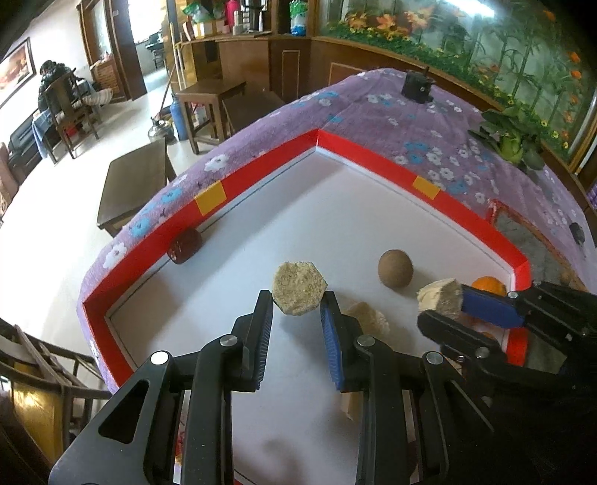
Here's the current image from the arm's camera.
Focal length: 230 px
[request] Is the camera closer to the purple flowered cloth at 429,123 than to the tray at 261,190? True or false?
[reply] False.
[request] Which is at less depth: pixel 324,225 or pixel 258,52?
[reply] Of pixel 324,225 and pixel 258,52, the one in front from the camera's view is pixel 324,225.
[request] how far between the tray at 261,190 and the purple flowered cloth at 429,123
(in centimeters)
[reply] From the tray at 261,190 to the purple flowered cloth at 429,123 it is 33.6 centimetres.
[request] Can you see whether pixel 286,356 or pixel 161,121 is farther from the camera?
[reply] Of pixel 286,356 and pixel 161,121, the more distant from the viewpoint is pixel 161,121.
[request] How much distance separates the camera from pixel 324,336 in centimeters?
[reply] The depth of pixel 324,336 is 12.6 centimetres.
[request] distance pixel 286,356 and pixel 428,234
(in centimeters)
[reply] Measured in 3D, the distance from pixel 286,356 to pixel 428,234 is 15.0 centimetres.
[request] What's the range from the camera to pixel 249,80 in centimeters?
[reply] Along the camera's viewing axis, pixel 249,80 is 120.3 centimetres out.
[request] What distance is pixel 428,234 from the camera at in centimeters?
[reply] Pixel 428,234 sits 17.5 centimetres from the camera.
